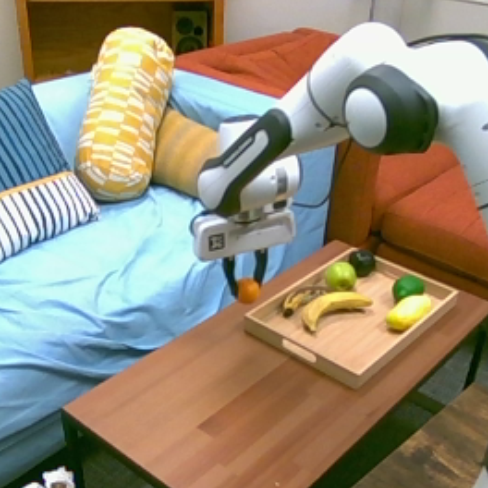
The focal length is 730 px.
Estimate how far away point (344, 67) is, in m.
0.92
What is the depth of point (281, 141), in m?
1.02
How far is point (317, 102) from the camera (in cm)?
97.1
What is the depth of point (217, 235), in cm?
132.8
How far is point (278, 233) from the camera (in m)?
1.37
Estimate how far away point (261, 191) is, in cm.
117.0
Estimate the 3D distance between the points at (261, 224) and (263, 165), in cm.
29.7
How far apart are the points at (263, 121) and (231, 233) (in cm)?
33.1
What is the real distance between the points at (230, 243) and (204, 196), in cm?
18.9
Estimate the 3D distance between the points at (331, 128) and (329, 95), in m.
0.06
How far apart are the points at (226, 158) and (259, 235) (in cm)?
27.2
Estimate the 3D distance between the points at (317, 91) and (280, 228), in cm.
42.4
